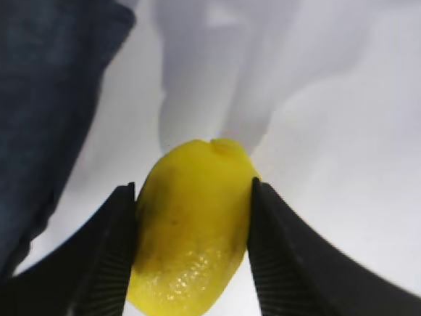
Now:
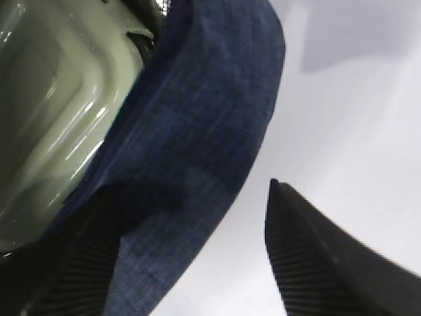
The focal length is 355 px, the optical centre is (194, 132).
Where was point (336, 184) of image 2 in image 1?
[290, 107]
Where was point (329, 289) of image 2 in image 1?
on the gripper
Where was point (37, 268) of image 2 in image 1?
on the gripper
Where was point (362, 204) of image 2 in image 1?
[320, 125]
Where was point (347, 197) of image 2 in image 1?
[302, 119]
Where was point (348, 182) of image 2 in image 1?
[303, 102]
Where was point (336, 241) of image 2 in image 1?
on the gripper
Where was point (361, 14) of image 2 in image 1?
out of view
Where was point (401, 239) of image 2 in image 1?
[364, 159]
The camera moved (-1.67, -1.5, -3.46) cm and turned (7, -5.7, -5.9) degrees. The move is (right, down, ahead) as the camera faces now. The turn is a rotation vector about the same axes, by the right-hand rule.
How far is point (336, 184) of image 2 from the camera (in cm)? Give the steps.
Same point in image 1: (290, 107)
Lens distortion: small
Without the rotation = (290, 107) rotated by (-7, 5.7, 5.9) degrees = (329, 162)
Parallax in y = 162 − 184 = -22 px
Pixels from centre = 162 − 132 = 30 px
Depth = (focal length × move down − pixels from centre × move ahead) / parallax = (355 × (-1.5) − 30 × (-3.46)) / (-22) = (-532.5 − (-103.8)) / (-22) = -428.7 / (-22) = 19.5 cm
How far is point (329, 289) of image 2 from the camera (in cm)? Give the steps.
Same point in image 1: it moves with the camera, so can't triangulate
Estimated depth ≈ 7.2 cm
